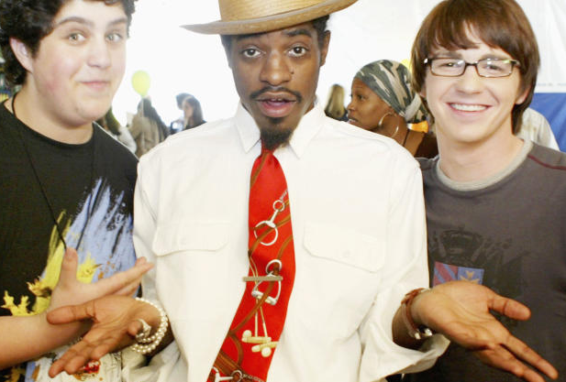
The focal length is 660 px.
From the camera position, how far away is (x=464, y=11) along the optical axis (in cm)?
186

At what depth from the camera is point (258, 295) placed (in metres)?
1.58

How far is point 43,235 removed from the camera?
1.67m

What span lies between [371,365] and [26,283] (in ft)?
2.89

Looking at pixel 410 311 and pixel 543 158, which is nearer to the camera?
pixel 410 311

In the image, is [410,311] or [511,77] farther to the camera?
[511,77]

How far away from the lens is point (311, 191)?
66.9 inches

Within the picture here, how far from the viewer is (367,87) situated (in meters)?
3.36

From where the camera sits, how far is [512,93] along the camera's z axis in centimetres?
185

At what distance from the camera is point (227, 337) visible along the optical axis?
1.58 meters

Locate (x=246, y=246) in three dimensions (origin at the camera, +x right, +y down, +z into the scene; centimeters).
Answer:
(-9, 14, 166)

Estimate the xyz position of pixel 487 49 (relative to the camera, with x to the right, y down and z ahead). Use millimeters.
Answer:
(559, -386, 1828)

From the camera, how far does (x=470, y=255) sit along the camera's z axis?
1789 millimetres

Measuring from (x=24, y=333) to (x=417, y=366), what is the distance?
94cm

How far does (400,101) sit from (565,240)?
1.77m

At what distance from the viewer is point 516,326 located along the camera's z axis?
174 cm

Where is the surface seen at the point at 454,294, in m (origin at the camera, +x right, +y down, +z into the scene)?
(0.37, 0.22, 1.43)

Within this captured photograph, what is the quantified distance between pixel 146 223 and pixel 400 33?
27.3ft

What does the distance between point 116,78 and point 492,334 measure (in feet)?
3.77

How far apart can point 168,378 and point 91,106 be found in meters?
0.73
